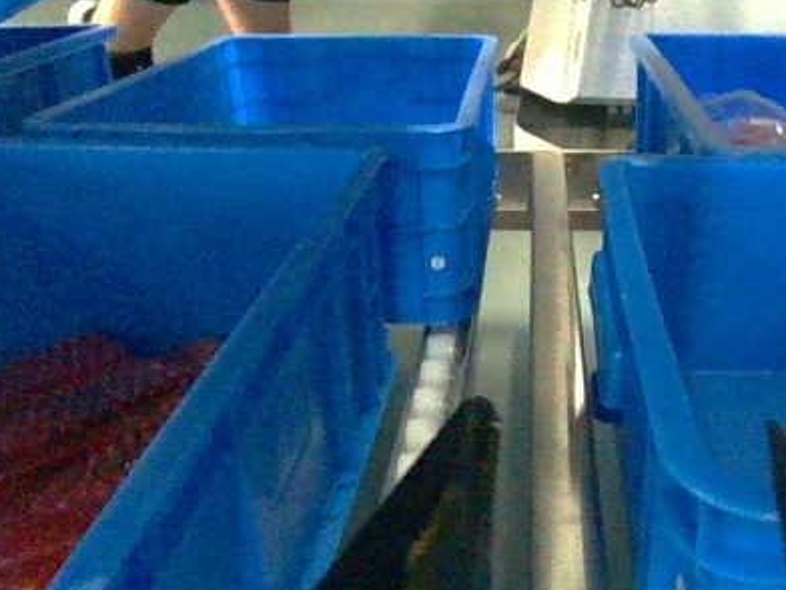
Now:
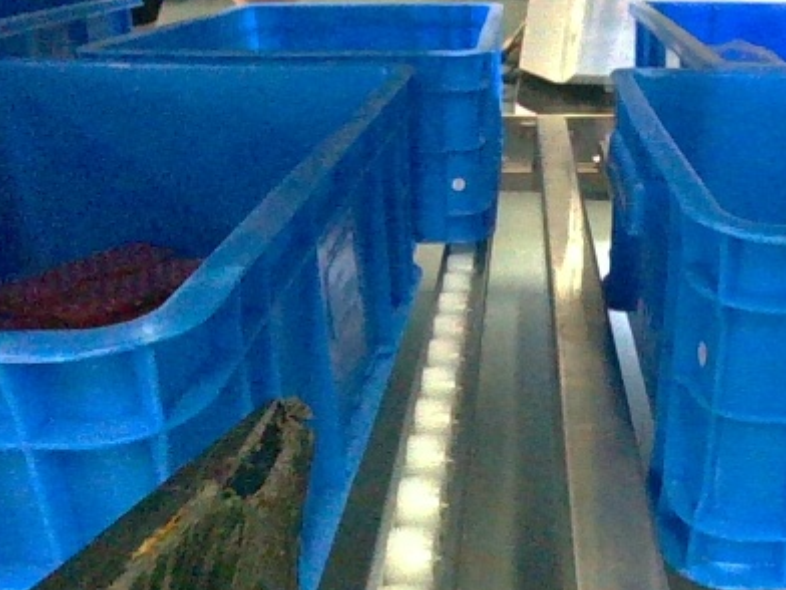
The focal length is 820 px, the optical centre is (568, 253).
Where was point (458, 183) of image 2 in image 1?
[437, 262]
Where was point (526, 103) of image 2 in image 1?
[526, 123]
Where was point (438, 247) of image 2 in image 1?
[416, 328]
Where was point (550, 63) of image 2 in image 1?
[551, 81]
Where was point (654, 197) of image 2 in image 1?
[630, 374]
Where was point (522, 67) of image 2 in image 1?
[522, 83]
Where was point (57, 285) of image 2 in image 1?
out of view
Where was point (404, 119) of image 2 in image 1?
[373, 215]
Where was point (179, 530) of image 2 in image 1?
on the gripper
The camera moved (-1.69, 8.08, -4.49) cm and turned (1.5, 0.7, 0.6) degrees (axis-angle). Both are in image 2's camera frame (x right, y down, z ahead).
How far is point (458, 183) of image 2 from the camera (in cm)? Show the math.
Same point in image 1: (437, 262)
Lens distortion: small
Without the rotation = (437, 262) rotated by (-1.5, -0.7, -0.6) degrees = (427, 285)
Disparity in y = 285 - 183 = 102 px
Pixels from centre = 285 - 253 = 32 px
Depth = (focal length * move down - pixels from centre * move ahead) / disparity = (820 * 8.08 - 32 * (-4.49)) / 102 = (6625.6 - (-143.68)) / 102 = 6769.28 / 102 = 66.4 cm
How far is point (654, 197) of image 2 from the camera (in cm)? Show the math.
Same point in image 1: (630, 374)
Lens distortion: small
Without the rotation = (630, 374) rotated by (-1.5, -0.7, -0.6) degrees = (622, 395)
Disparity in y = 395 - 197 = 198 px
Pixels from centre = 395 - 253 = 142 px
Depth = (focal length * move down - pixels from centre * move ahead) / disparity = (820 * 8.08 - 142 * (-4.49)) / 198 = (6625.6 - (-637.58)) / 198 = 7263.18 / 198 = 36.7 cm
